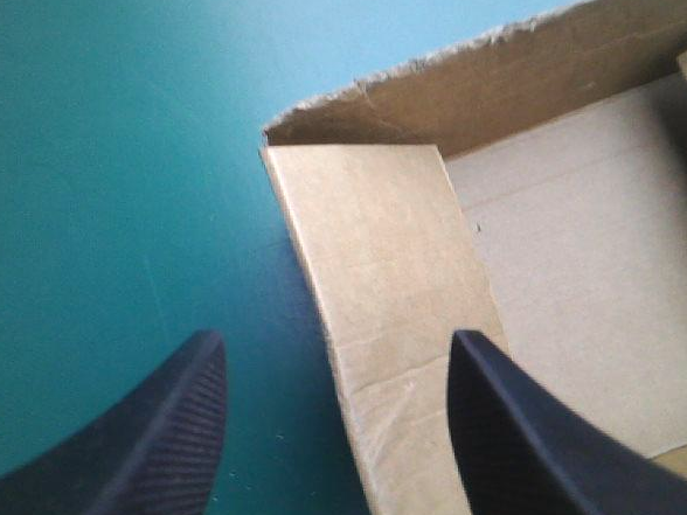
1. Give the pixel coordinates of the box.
529,202
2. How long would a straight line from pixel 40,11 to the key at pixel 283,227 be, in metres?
Not in frame
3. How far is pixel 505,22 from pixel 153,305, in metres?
0.259 m
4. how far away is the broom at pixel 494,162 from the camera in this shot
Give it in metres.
Not visible
